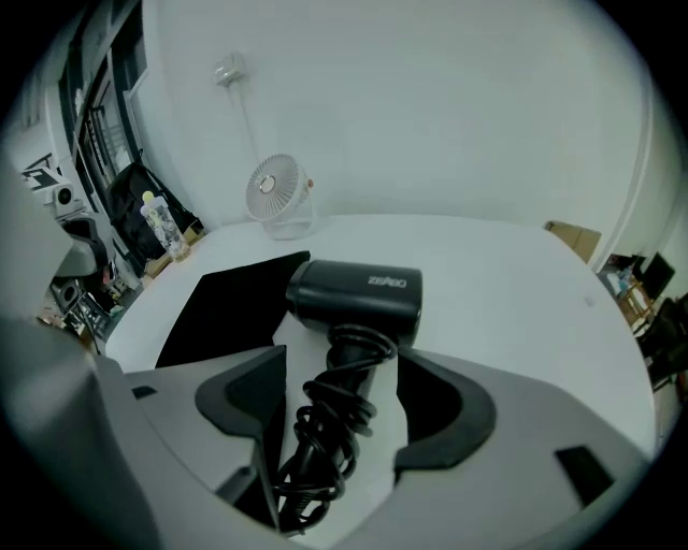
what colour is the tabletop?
the tabletop is white.
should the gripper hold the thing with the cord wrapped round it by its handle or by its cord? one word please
handle
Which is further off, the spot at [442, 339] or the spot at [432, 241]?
The spot at [432, 241].
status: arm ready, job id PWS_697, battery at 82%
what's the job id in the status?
the job id is PWS_697.
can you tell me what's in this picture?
a gripper's jaws are around a device with a coiled cord on a table, with other items near the wall behind it.
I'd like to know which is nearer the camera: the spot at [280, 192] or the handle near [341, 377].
The handle near [341, 377].
